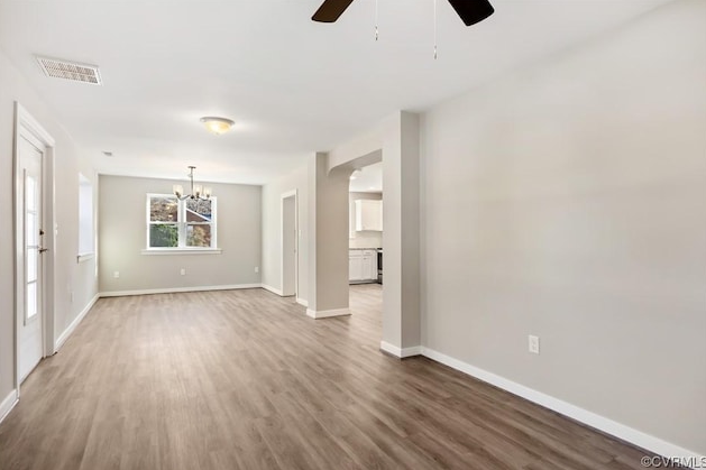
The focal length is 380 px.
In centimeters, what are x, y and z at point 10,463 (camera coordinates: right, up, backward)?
(-175, -117, -194)

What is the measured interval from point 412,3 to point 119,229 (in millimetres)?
7350

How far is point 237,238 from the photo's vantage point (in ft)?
27.8

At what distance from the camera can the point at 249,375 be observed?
3.21 metres

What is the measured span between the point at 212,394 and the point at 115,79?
2.48m

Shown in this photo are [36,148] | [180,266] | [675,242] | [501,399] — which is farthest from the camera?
[180,266]

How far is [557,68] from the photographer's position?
256cm

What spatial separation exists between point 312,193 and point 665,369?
4366mm

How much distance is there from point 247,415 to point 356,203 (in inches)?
296

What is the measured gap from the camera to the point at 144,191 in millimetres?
7613

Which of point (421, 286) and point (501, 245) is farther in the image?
point (421, 286)

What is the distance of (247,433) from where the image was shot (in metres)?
2.26

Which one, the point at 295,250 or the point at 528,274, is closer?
the point at 528,274

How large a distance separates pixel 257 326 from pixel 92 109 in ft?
9.81

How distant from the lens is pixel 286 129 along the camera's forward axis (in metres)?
4.30

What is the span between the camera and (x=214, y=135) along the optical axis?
4513 mm

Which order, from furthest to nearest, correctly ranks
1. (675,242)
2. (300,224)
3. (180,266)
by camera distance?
(180,266) > (300,224) > (675,242)

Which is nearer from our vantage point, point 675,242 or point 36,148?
point 675,242

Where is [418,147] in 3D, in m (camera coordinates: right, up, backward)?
(0.65, 0.87, -3.80)

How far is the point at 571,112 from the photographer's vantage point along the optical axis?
247cm

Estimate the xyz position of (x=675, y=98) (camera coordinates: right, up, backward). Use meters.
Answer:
(1.69, 0.72, -2.00)

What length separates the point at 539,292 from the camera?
8.76ft

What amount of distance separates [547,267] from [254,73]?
251 centimetres
